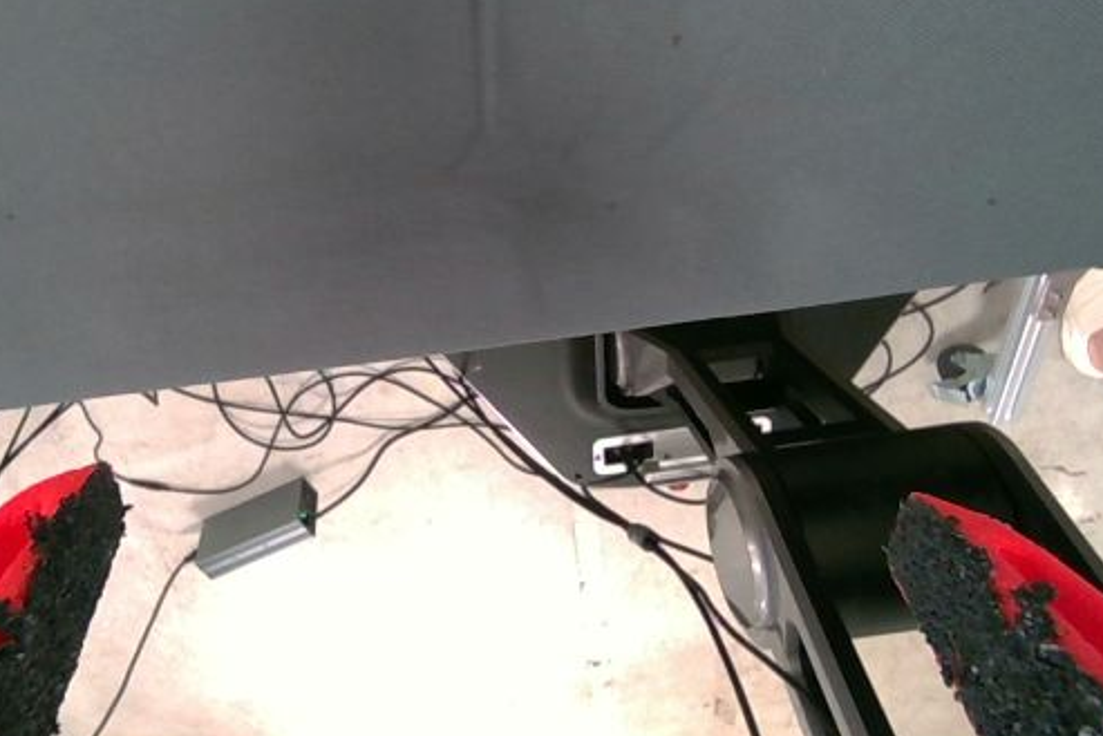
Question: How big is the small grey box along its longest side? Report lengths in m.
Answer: 0.21 metres

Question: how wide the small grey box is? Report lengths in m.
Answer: 0.09 metres

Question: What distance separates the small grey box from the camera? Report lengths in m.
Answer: 1.38 metres

